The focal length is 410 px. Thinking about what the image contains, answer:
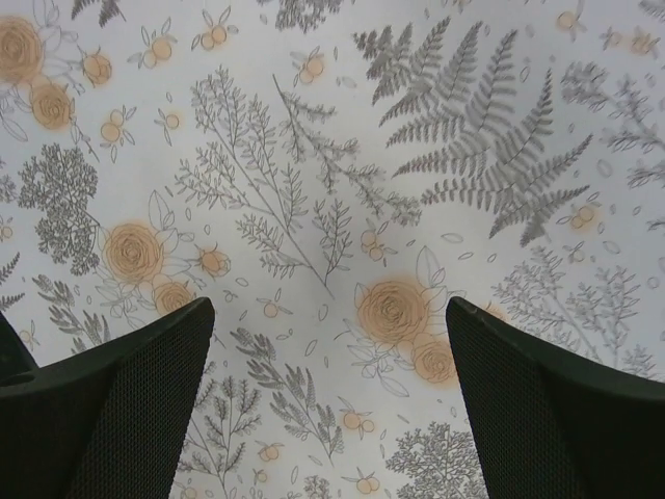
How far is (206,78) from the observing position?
0.244 meters

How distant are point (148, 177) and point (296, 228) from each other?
0.329 ft

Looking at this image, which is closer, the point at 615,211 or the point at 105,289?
the point at 615,211

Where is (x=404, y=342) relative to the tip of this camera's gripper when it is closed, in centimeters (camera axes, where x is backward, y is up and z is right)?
(-10.5, -3.6, 4.6)

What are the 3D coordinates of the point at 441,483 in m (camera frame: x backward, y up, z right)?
(-0.265, -0.150, 0.071)

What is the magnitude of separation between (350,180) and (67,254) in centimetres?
19.5

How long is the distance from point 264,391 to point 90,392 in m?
0.204

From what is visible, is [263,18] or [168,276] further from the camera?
[168,276]

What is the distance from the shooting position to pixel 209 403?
0.274 m

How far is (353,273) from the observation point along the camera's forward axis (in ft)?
0.824

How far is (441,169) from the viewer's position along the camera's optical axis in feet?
0.778

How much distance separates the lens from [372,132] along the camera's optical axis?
23.8 cm

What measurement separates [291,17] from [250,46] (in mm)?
29

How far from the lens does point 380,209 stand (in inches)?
9.60

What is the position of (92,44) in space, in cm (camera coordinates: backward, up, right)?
(-24.9, 12.9, -14.8)

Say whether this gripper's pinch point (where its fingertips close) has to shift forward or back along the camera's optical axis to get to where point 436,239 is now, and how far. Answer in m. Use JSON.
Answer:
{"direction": "forward", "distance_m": 0.094}

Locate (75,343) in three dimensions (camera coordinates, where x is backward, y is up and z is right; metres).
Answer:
(-0.279, -0.062, -0.178)

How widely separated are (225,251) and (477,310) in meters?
0.172

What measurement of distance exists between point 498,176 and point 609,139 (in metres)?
0.063

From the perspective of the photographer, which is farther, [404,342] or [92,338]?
[92,338]

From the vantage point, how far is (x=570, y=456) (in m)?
0.072

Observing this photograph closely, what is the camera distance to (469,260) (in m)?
0.243

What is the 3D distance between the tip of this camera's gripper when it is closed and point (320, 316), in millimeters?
110

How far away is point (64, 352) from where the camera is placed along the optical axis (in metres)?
0.281

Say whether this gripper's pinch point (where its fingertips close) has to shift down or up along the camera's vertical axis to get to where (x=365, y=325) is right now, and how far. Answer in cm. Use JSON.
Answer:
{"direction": "down", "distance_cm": 2.6}
